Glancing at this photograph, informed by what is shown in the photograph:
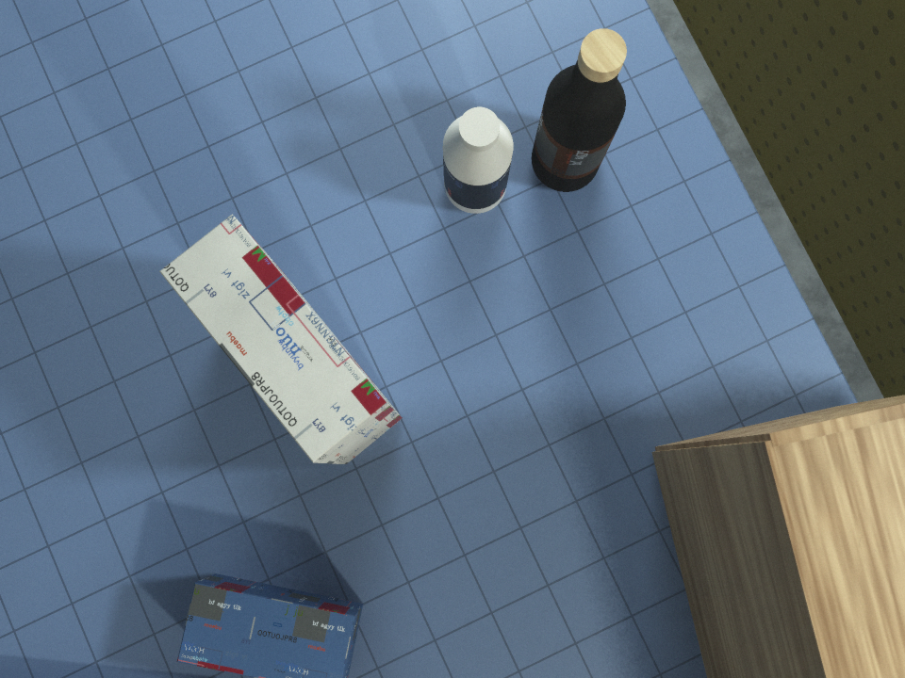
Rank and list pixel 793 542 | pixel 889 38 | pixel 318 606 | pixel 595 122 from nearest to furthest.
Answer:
pixel 793 542 → pixel 595 122 → pixel 318 606 → pixel 889 38

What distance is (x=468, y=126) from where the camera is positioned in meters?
0.739

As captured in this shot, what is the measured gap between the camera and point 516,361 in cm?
86.3

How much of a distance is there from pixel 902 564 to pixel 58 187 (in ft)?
2.379

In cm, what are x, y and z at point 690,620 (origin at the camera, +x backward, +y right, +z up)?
(-83.5, 19.7, -23.3)

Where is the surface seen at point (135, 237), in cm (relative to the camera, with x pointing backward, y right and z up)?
(-87.8, -27.6, 8.8)

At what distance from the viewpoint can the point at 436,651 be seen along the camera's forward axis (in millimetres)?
833

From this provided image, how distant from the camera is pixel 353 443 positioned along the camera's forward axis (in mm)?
744

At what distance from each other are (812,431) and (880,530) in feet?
0.204

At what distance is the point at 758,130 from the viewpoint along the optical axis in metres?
1.558

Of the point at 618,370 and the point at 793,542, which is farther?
the point at 618,370

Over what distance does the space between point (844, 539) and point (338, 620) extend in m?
0.391

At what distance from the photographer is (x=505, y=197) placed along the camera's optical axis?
0.882 metres

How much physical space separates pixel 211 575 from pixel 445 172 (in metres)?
0.380

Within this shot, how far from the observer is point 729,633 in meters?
0.718

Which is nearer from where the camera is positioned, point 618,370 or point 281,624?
point 281,624

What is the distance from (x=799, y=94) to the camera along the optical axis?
1384 millimetres
